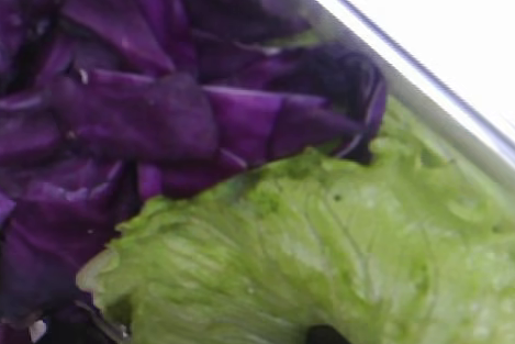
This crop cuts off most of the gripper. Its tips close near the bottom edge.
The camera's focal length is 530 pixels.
Question: Give me the range from the camera to the purple cabbage seen at (42, 102). Answer in a sentence.
Answer: It's about 0.123 m away.

Question: Q: in the end effector's frame, how should the end effector translate to align with the purple cabbage seen at (42, 102)? Answer in a sentence.
Answer: The move is 0.034 m to the left and 0.048 m up.

